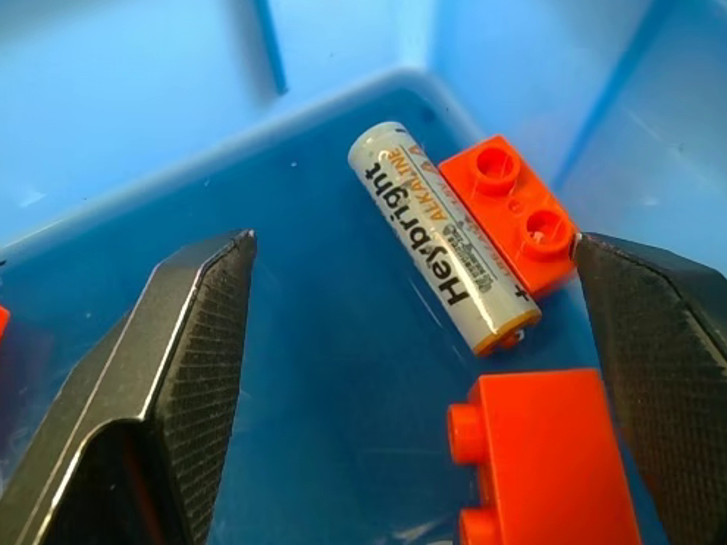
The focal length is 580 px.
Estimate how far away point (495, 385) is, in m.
0.089
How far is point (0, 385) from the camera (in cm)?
11.1
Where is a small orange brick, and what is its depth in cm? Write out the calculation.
Pixel: (510, 213)
Opposite edges: (471, 148), (566, 277)
Size in the image = √((566 - 471)² + (277 - 148)²) = 160 px
Physical size ≈ 3.2 cm
Depth = focal length × physical size / size in the image = 580 × 3.2 / 160 = 11.6 cm
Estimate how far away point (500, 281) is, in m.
0.109
